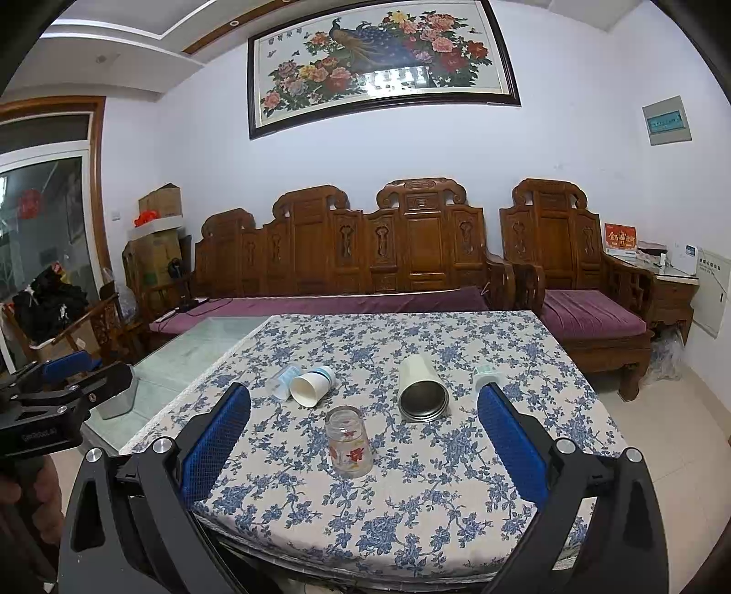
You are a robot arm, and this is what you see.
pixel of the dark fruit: dark fruit not found
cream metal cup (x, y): (423,389)
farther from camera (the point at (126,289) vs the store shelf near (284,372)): can't see any store shelf
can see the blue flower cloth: yes
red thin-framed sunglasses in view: no
